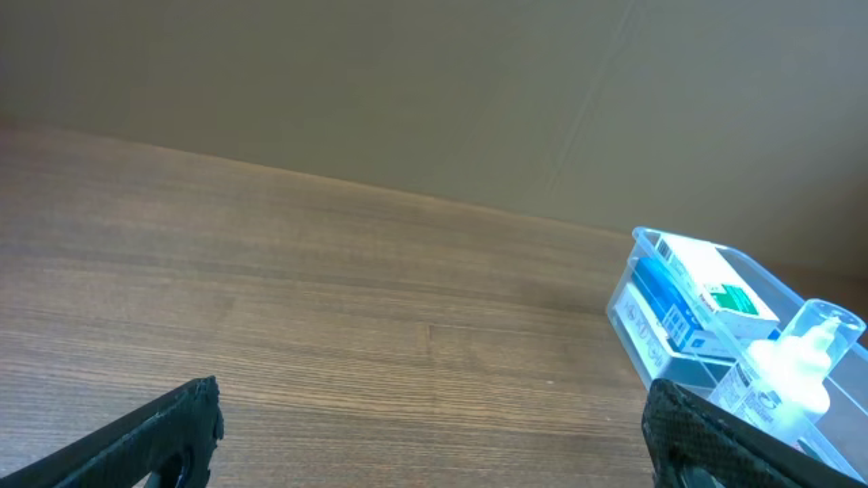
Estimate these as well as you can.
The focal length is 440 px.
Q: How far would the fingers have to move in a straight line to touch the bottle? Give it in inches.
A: About 11.4 in
